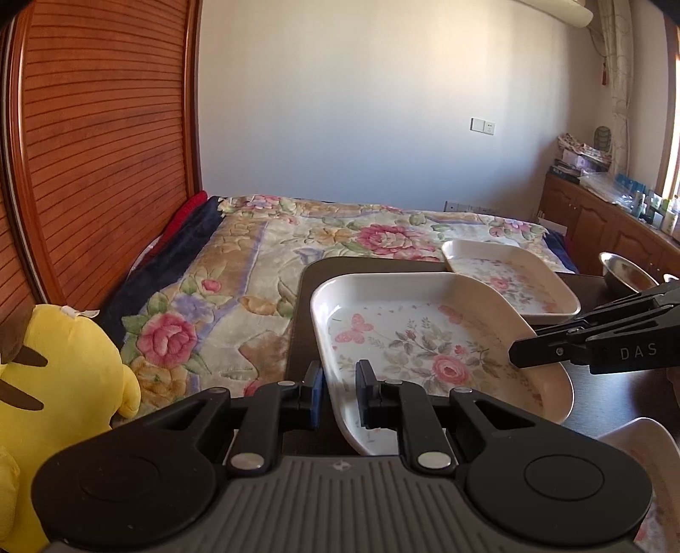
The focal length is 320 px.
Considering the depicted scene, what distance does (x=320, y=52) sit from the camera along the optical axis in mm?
1476

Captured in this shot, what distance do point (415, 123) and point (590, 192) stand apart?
1193 mm

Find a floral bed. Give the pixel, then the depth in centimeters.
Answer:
(340,238), 103.3 centimeters

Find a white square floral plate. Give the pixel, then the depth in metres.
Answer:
(425, 340), 0.200 metres

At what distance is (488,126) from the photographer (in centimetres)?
170.7

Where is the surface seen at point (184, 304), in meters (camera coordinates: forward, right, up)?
(0.590, -0.325, -0.019)

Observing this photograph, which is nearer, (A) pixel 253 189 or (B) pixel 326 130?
(B) pixel 326 130

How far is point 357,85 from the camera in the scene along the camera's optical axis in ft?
5.25

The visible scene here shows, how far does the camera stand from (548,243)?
3.819 feet

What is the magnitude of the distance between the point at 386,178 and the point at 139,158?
1.58 metres

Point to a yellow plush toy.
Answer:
[55,383]

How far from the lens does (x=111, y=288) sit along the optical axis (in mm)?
592

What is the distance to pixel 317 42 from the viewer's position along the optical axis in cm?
143.5

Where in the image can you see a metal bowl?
(625, 272)

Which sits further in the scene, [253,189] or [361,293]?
[253,189]

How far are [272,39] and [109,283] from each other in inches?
67.89

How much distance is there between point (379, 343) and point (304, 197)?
193.5 centimetres

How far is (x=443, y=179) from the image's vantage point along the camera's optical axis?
1.93 meters

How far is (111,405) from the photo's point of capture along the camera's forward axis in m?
0.34

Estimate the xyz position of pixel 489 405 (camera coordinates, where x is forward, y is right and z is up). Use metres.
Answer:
(0.087, 0.046, -0.034)

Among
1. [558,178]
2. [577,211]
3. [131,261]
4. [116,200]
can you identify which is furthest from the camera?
[558,178]
